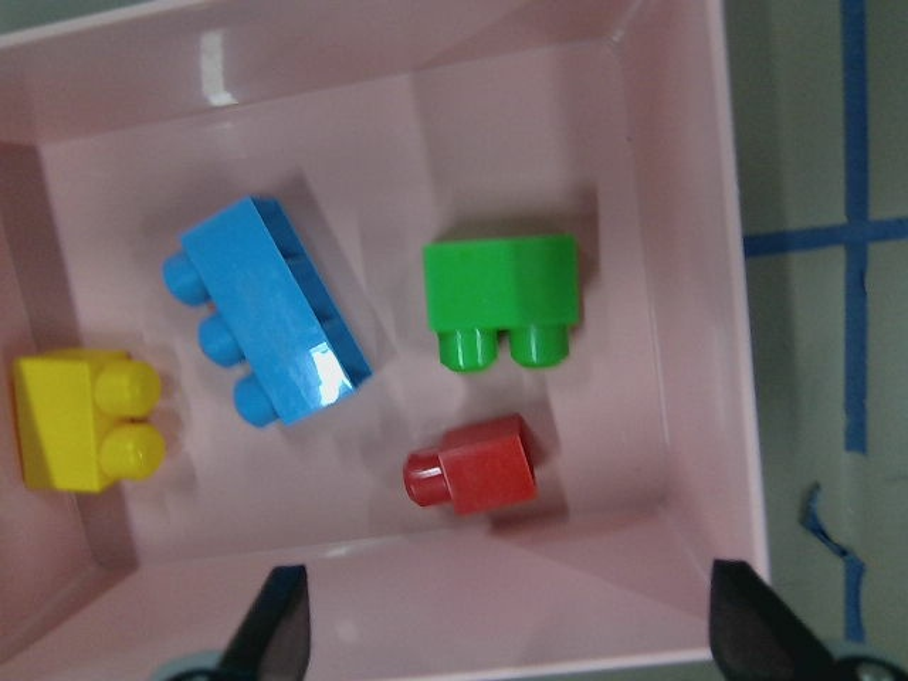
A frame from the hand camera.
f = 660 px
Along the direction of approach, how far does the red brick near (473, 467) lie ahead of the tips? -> 13.2 centimetres
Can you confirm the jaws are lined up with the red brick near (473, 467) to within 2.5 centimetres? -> yes
